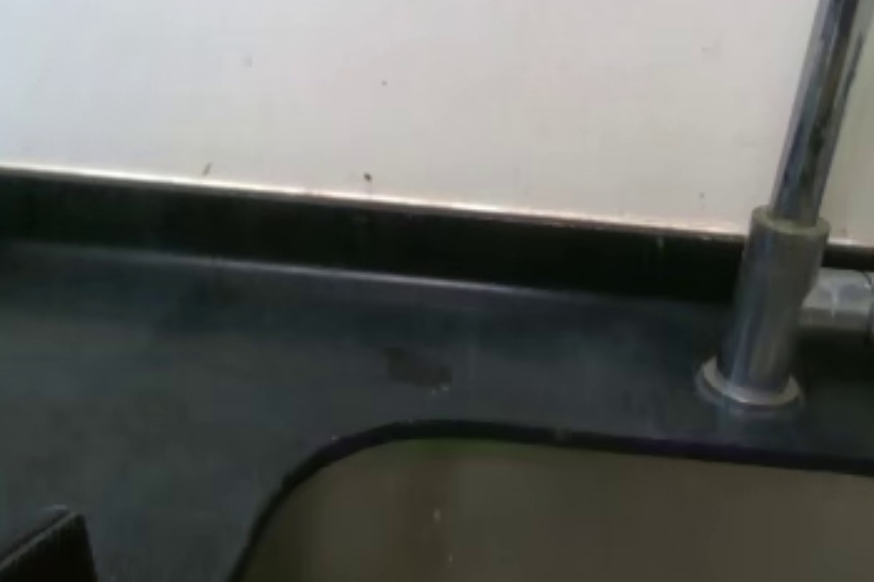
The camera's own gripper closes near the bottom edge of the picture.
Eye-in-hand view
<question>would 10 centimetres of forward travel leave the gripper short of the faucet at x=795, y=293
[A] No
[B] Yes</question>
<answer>B</answer>
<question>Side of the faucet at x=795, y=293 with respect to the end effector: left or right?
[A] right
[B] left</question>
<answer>A</answer>
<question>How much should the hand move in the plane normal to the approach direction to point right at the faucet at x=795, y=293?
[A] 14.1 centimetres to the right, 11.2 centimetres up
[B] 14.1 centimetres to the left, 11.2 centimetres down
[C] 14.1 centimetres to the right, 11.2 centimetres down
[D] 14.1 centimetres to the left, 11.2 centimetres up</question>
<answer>C</answer>
